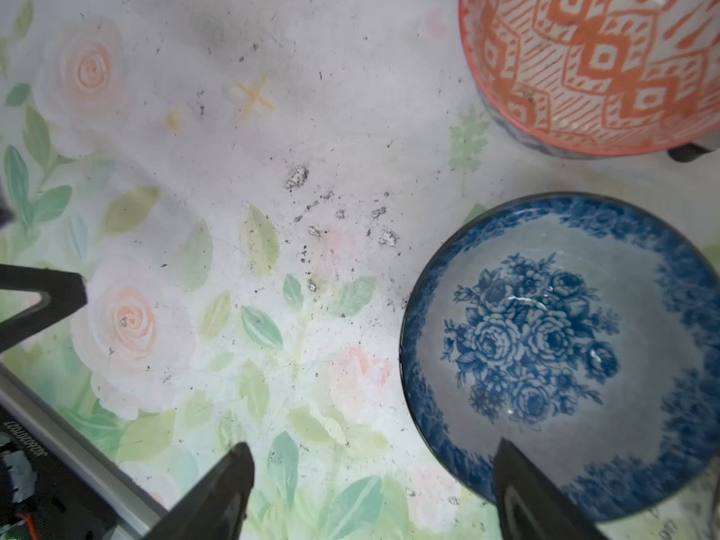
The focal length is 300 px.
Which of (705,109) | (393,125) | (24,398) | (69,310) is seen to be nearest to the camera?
(705,109)

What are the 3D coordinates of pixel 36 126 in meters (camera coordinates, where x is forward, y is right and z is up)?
(0.255, -0.253, 0.105)

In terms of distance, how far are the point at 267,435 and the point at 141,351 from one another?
113 mm

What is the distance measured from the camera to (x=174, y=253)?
22.1 centimetres

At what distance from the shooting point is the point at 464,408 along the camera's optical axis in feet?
0.479

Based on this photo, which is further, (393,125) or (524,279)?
(393,125)

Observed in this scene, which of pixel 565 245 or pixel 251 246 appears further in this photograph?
pixel 251 246

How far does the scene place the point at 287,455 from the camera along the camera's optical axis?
0.197 m

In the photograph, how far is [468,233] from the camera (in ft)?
0.392

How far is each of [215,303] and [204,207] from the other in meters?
0.062

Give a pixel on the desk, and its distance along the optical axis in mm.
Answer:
(276, 140), 203 mm

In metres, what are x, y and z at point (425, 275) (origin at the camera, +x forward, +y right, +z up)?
(0.122, 0.027, -0.003)

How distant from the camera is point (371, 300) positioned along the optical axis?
0.608 ft

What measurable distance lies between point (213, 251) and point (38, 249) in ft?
0.525

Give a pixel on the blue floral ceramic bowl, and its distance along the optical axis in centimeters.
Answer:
[570, 356], 14.6 centimeters

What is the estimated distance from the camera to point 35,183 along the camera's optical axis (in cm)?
25.5

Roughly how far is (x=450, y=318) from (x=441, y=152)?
9.0 centimetres

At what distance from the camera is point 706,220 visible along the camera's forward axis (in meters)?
0.145

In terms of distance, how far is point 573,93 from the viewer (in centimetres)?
15.4
